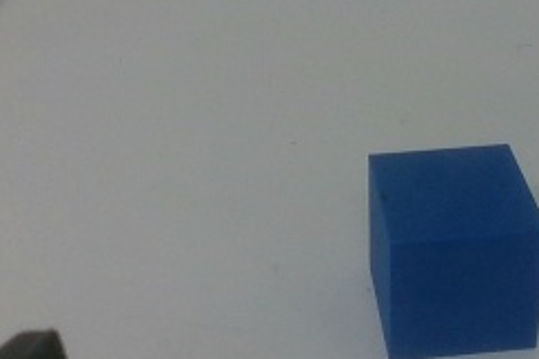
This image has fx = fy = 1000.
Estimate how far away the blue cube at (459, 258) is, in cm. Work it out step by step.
True span: about 7.0 cm
Edges: (451, 148), (467, 354)
Apparent span = sqrt((467 - 451)^2 + (354 - 148)^2) = 207 px
Depth = focal length * true span / apparent span = 1000 * 7.0 / 207 = 33.8 cm
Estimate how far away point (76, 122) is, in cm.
47.9
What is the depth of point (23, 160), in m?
0.45
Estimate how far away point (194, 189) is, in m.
0.43
